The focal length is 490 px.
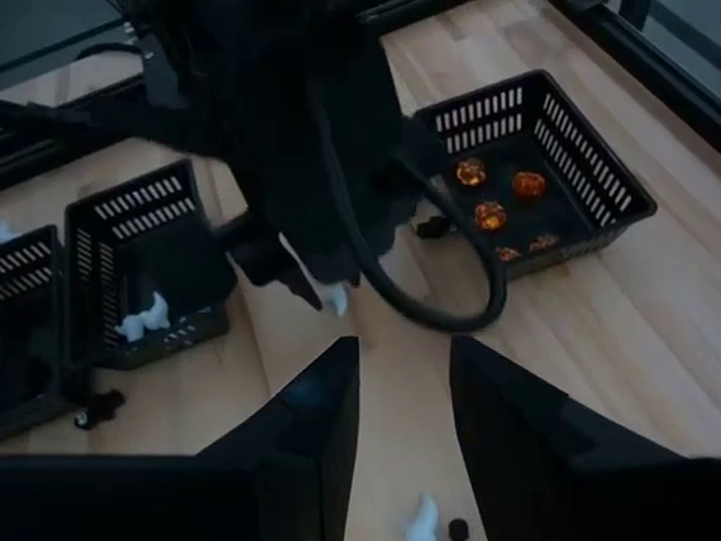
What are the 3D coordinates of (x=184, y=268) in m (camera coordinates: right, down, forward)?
(-0.148, -0.002, 0.410)

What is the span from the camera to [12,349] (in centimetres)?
39.8

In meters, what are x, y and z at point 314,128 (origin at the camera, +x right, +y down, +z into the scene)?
(-0.016, -0.049, 0.169)

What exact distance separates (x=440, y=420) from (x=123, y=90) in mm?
487

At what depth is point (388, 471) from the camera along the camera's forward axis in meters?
0.305

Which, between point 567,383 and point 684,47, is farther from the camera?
point 684,47

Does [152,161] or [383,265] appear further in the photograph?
[152,161]

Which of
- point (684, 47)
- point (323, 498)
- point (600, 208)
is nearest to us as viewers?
point (323, 498)

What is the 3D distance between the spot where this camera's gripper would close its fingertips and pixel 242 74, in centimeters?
10.0

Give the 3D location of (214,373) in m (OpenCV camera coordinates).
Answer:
(-0.107, 0.075, 0.359)

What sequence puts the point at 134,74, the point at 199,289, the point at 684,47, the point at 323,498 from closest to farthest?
the point at 323,498, the point at 199,289, the point at 134,74, the point at 684,47

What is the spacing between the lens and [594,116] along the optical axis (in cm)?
42.4

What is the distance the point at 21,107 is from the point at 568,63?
0.514 metres

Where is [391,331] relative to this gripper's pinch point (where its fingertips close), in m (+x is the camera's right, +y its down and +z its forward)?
(0.012, 0.024, 0.244)

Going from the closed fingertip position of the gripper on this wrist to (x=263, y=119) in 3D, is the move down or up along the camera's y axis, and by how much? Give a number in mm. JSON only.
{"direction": "up", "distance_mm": 68}

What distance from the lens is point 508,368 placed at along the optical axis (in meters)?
0.087

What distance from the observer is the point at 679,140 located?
395 mm

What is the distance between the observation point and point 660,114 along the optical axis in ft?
1.352

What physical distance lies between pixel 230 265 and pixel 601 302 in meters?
0.281

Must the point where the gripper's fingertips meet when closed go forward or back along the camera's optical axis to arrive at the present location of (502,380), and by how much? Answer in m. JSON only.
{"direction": "back", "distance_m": 0.028}

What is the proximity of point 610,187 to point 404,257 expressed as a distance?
0.153 metres

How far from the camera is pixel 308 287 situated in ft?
1.074

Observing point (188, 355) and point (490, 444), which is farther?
point (188, 355)

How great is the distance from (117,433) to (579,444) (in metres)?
0.362

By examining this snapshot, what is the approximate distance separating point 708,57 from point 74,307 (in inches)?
74.79

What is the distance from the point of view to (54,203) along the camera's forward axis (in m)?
0.484

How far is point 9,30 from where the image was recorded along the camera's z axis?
198.7cm
